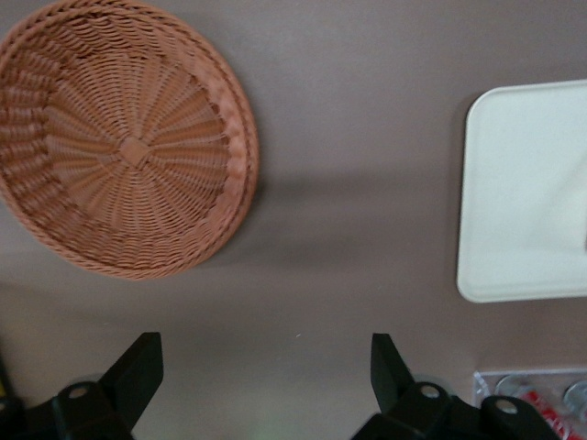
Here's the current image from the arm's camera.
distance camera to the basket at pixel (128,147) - 411 mm
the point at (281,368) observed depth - 520 mm
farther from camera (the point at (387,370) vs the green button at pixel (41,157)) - not found
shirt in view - no
